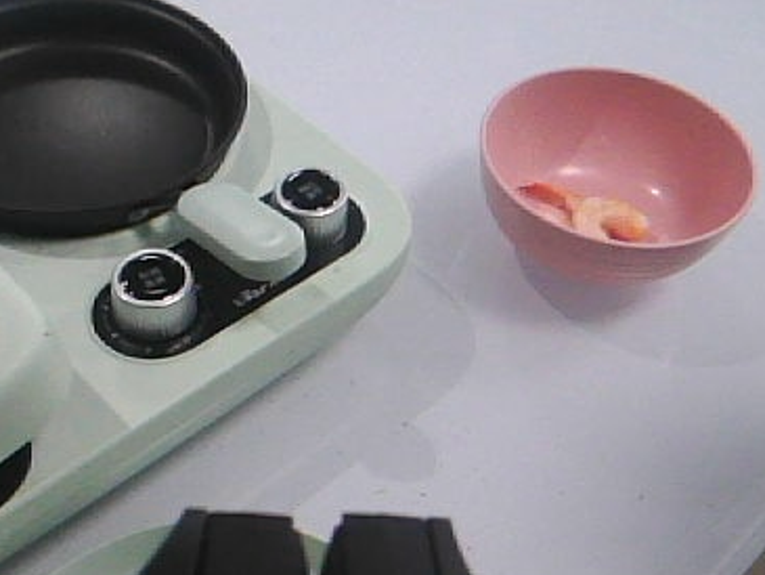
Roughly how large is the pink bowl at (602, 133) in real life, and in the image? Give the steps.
Real size ≈ 13.6 cm
Opposite edges: (483, 176), (753, 176)
Apparent size = 753 − 483 = 270 px
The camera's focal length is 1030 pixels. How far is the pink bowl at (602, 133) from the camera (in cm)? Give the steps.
Distance = focal length × real size ÷ apparent size = 1030 × 13.6 ÷ 270 = 51.9 cm
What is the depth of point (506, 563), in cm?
42.6
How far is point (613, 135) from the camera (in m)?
0.563
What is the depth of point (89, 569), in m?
0.394
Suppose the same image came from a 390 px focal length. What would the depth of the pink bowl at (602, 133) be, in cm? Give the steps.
Distance = focal length × real size ÷ apparent size = 390 × 13.6 ÷ 270 = 19.6 cm
